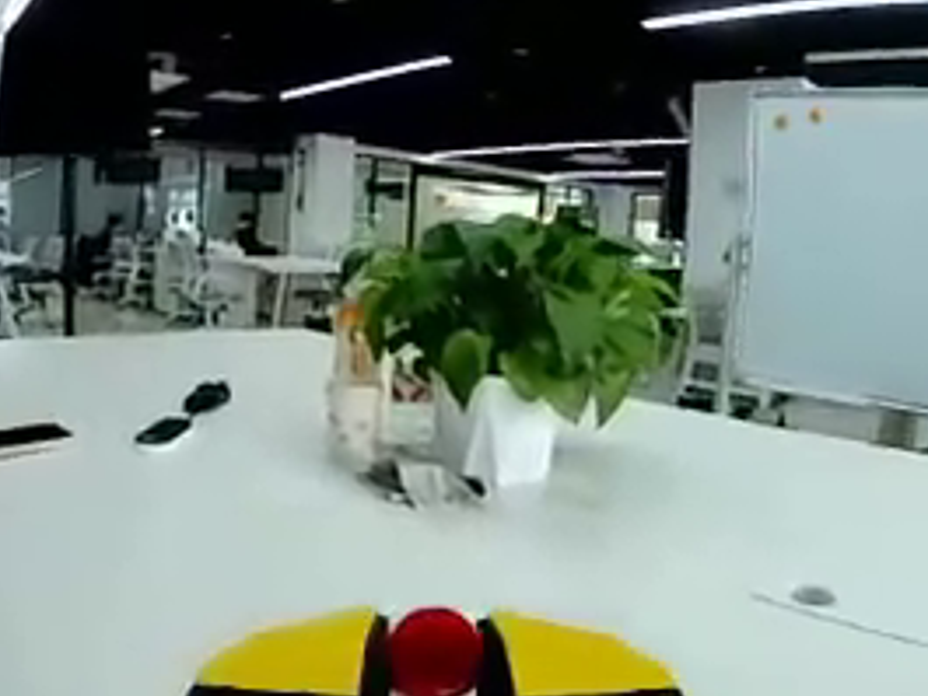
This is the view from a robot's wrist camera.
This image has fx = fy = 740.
Q: quick depth q: does the whiteboard at (922, 218) need to go farther from the cam or closer to the cam to get to the plant?
A: closer
Q: Going by the photo, to move the plant to where the whiteboard at (922, 218) is, would you go right or left?
A: right
